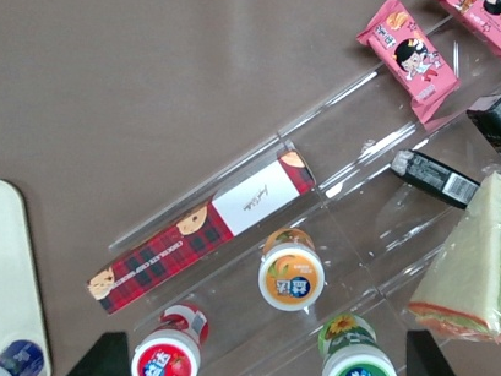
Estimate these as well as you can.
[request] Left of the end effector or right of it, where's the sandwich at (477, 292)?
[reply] right
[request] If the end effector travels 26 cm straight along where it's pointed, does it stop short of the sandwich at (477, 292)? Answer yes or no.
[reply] no
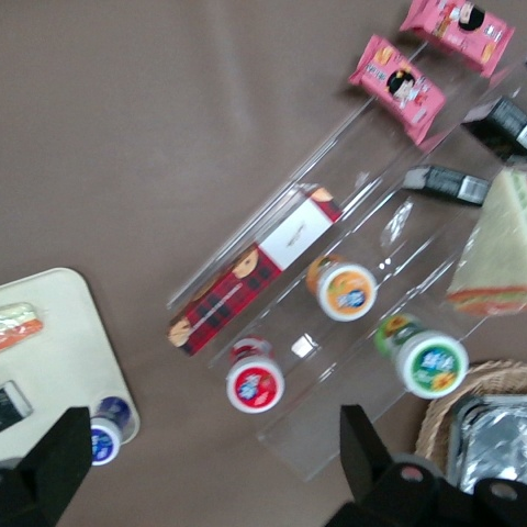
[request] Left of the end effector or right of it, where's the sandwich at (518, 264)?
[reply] right
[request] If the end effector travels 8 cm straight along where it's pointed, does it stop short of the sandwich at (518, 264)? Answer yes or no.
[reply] yes
